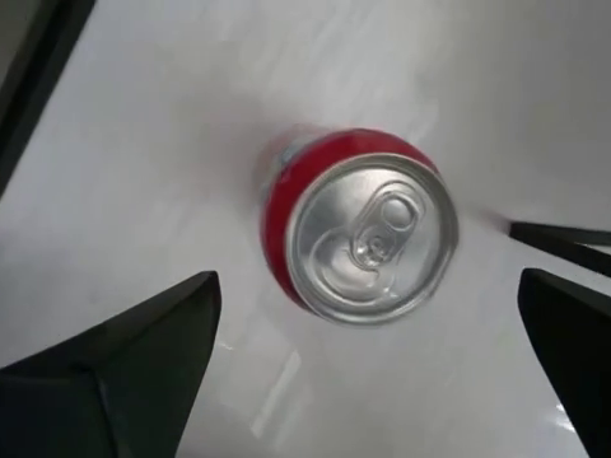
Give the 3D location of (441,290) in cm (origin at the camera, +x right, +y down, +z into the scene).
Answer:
(9.1, 4.1, 27.1)

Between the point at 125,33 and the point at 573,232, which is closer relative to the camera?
the point at 125,33

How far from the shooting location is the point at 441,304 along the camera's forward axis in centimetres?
27.4

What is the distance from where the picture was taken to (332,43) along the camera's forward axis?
0.727 ft

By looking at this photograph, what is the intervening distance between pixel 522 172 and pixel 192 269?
216mm

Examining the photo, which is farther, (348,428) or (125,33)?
(348,428)

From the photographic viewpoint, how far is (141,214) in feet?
0.743

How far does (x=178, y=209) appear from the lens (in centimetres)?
22.9

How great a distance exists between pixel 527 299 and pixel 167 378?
8.7 cm

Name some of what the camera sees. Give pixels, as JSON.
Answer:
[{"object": "red can", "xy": [359, 235]}]

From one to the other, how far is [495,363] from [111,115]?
0.297 m

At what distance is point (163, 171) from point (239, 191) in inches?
1.62

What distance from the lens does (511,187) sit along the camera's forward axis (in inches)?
10.30

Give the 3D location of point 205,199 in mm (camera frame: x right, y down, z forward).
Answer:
(-55, -17, 230)

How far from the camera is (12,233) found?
0.715 ft

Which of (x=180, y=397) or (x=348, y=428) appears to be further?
(x=348, y=428)

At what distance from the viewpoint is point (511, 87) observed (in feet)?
0.804

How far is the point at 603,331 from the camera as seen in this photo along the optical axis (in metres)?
0.076
